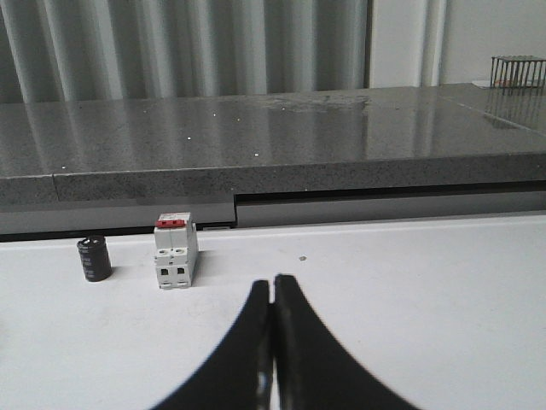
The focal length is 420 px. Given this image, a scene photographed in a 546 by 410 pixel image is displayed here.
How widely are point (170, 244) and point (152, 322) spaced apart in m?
0.09

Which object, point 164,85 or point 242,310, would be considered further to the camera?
point 164,85

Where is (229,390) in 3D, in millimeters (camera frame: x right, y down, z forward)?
(-6, 30, 65)

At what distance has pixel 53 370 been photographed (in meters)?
0.37

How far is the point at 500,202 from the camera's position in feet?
1.97

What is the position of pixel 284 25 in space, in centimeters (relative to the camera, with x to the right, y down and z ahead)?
(3.5, -42.3, 105.2)

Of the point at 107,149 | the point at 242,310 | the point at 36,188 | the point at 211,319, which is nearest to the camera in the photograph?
the point at 242,310

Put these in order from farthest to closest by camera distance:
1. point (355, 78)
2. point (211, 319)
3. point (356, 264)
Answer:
point (355, 78), point (356, 264), point (211, 319)

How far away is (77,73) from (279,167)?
29.83 inches

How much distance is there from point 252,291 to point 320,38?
3.419ft

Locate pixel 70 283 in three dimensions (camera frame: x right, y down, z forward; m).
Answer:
(-0.232, 0.102, 0.491)

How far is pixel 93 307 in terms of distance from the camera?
446mm

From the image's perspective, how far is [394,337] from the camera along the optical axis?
0.38m

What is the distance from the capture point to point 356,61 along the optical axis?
1080mm

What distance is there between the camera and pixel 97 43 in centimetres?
103.8

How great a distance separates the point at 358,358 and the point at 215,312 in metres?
0.15

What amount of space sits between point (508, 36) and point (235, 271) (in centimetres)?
99.9

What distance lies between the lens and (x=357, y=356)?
365 millimetres

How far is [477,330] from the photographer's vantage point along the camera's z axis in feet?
1.27

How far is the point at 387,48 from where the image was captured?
1.08 metres

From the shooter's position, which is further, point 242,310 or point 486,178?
point 486,178

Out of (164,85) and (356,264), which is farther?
(164,85)

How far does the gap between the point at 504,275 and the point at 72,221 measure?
0.55 m
